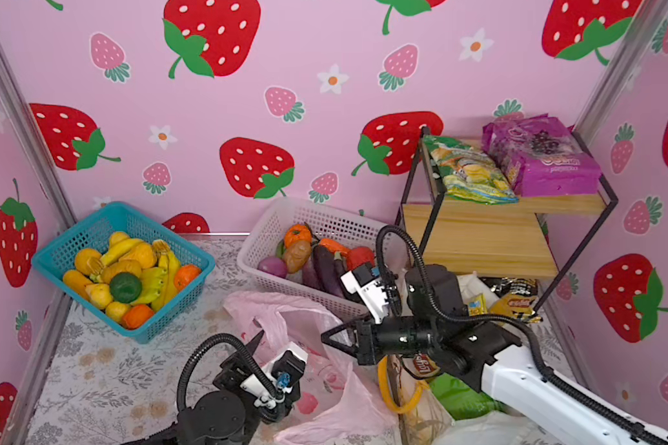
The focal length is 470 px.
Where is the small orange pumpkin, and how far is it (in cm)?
(296, 233), 117.5 cm
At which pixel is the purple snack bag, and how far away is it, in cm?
(541, 156), 78.9 cm
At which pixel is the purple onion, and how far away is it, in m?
(275, 266), 1.113 m
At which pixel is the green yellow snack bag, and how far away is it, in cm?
(468, 175), 80.0 cm
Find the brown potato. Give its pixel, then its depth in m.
(297, 253), 1.115 m
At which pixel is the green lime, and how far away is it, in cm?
(126, 287), 101.1 cm
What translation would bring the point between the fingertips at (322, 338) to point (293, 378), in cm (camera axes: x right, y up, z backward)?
-5.3, -2.4, 20.6
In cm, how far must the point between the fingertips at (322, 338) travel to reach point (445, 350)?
21.5
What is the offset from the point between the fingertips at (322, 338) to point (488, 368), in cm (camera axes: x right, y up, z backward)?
17.9, -1.2, 20.6
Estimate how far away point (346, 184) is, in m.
1.167
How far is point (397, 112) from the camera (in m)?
1.017
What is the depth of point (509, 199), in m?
0.797
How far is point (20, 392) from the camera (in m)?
1.007
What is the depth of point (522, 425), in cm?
91.8
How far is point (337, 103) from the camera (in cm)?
100.7
